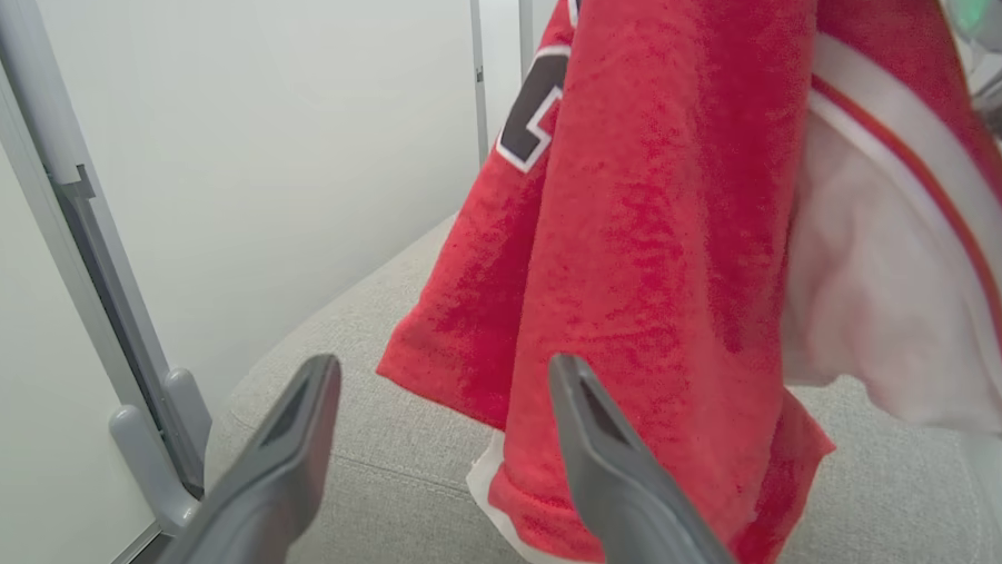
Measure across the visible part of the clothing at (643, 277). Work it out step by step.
Physical size: about 17.5 cm
Edges: (425, 396), (967, 103)
Size in pixels = sqrt((967 - 425)^2 + (396 - 103)^2) = 616 px
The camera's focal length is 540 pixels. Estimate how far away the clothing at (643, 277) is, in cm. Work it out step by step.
Distance from the camera = focal length * physical size / size in pixels = 540 * 17.5 / 616 = 15.3 cm
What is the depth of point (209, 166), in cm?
68.6
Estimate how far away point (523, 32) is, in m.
1.261
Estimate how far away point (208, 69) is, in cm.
66.4
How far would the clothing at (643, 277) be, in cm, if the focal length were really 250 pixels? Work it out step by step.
Distance from the camera = focal length * physical size / size in pixels = 250 * 17.5 / 616 = 7.1 cm
